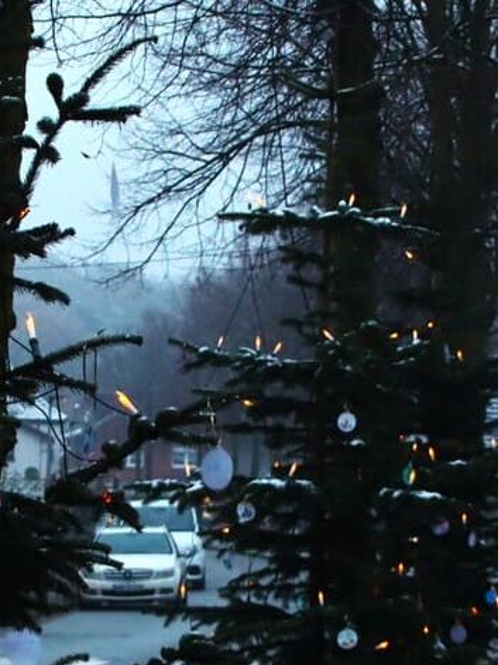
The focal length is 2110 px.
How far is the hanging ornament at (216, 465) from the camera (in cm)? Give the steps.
Opposite edges: (216, 445), (216, 491)
True span ≈ 14.4 cm
Apparent span = 491 − 445 = 46 px
Distance = focal length × true span / apparent span = 2110 × 14.4 / 46 = 660.5 cm
